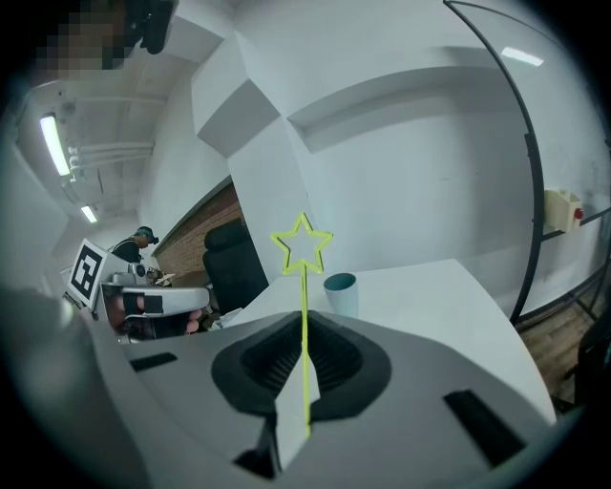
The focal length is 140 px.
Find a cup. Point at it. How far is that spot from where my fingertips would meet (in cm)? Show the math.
Where the fingertips would meet: pixel (296, 310), depth ≈ 10.7 cm
Cup: pixel (341, 292), depth ≈ 28.7 cm
Forward = object depth − fingertip depth = 28.7 − 10.7 = 18.0 cm
Right of the fingertips ≈ 8.1 cm
Down from the fingertips ≈ 5.2 cm
Total distance = √(forward² + right² + down²) = √(18.0² + 8.1² + 5.2²) = 20.4 cm
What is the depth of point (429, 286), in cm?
33.6
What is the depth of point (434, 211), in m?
0.502
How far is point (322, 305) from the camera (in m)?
0.433
